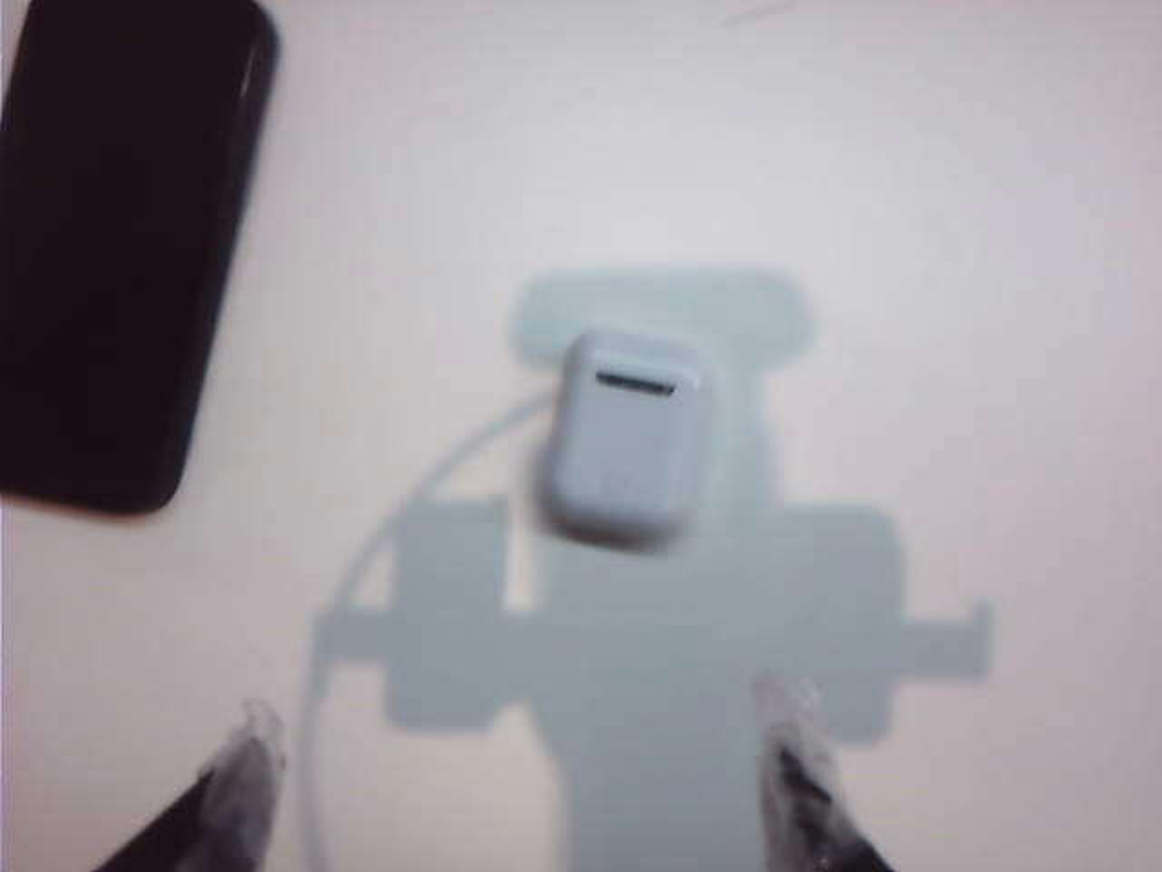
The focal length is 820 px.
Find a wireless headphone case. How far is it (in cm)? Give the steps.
Location: (627, 438)
Opposite edges: (603, 545), (651, 337)
Apparent size = sqrt((651 - 603)^2 + (545 - 337)^2) = 213 px
Physical size ≈ 6.3 cm
Distance from the camera = focal length * physical size / apparent size = 820 * 6.3 / 213 = 24.3 cm
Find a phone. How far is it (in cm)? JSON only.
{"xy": [126, 238], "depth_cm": 25.5}
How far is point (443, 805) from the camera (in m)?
0.241
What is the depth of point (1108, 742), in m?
0.227
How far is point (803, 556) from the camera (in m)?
0.239
